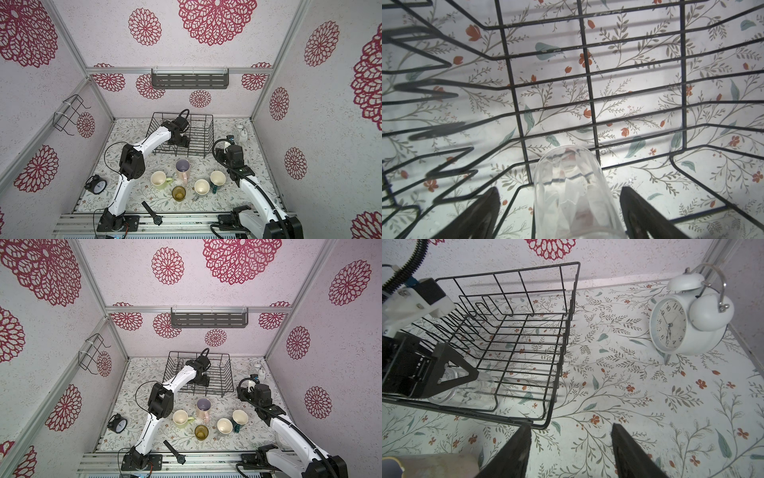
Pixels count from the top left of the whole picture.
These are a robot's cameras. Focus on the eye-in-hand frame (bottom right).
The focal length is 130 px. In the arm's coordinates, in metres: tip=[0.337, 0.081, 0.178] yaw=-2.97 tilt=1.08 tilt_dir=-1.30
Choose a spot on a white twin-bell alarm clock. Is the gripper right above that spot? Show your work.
White twin-bell alarm clock: at (682, 326)
Going straight down, the gripper lands at: (588, 444)
Gap right in the picture ≈ 0.179 m
Gap up in the picture ≈ 0.156 m
Picture right, in the arm's axes = (cos(yaw), sin(yaw)) = (cos(-2.97), sin(-2.97)) = (-0.985, -0.171)
Picture up, in the arm's axes = (-sin(yaw), cos(yaw)) = (0.171, -0.985)
Move = gap right · picture right + gap up · picture up = 0.179 · (-0.985, -0.171) + 0.156 · (0.171, -0.985) = (-0.150, -0.184) m
New position = tip + move = (0.337, 0.081) + (-0.150, -0.184) = (0.187, -0.103) m
Length of the move = √((-0.150)² + (-0.184)²) = 0.237 m
Lined up (within 0.02 m)? 0.237 ≥ 0.02, so no
